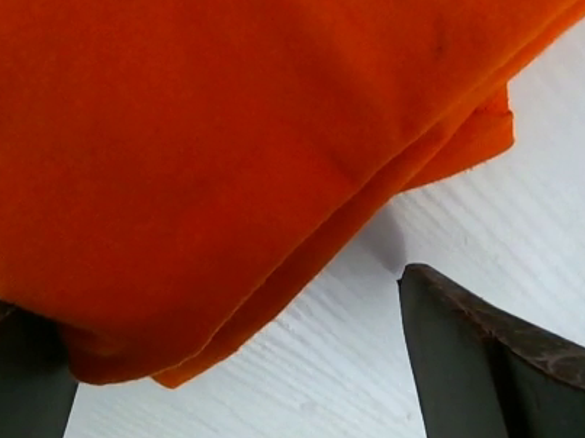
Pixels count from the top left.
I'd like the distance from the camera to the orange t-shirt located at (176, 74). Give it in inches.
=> I'd say 4.4 in.
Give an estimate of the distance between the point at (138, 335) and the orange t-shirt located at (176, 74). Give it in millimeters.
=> 54 mm or so.
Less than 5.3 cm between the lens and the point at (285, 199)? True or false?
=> False.
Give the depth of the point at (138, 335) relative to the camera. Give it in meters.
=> The camera is 0.118 m from the point at (138, 335).
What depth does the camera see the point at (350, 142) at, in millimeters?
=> About 117 mm from the camera.
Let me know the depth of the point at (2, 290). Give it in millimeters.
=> 112 mm from the camera.
